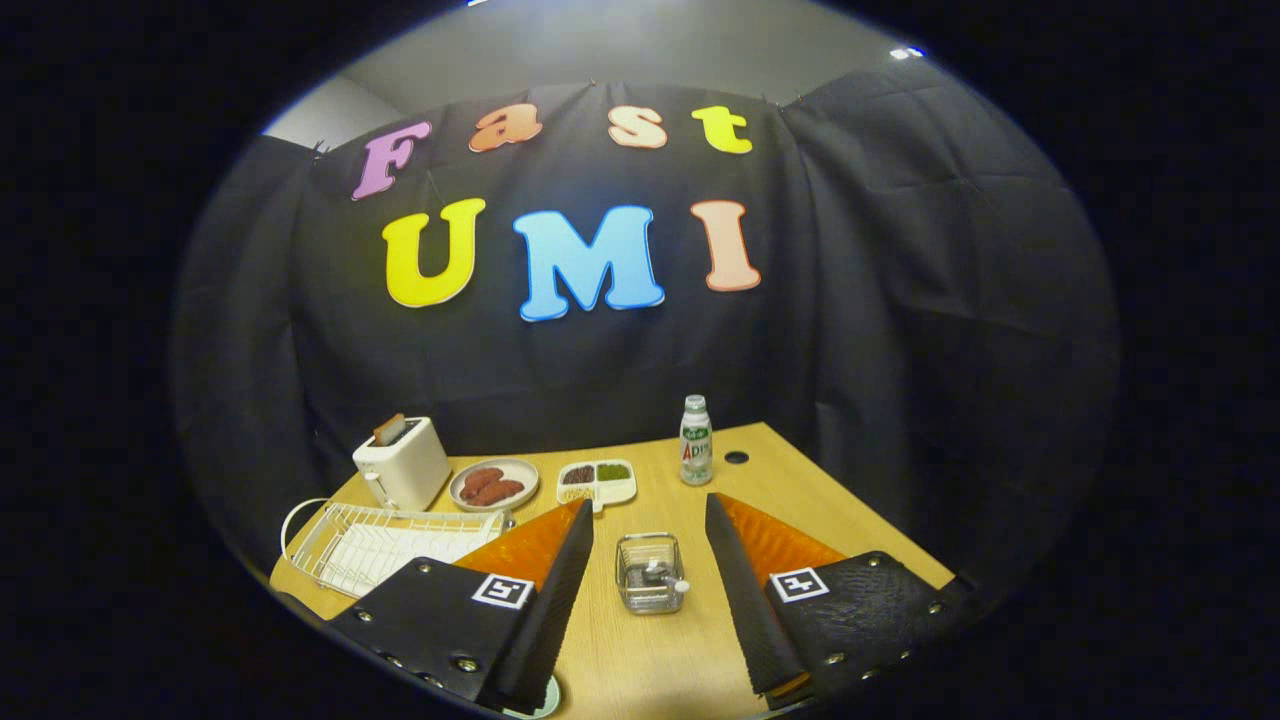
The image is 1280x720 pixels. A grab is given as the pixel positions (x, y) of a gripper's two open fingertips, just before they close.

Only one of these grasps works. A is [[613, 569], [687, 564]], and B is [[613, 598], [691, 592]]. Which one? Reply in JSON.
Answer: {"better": "A", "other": "off_balance"}

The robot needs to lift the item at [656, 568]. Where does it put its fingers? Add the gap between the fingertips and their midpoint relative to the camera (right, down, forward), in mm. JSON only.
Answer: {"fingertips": [[612, 570], [686, 562]], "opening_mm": 90, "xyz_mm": [1, 264, 325]}

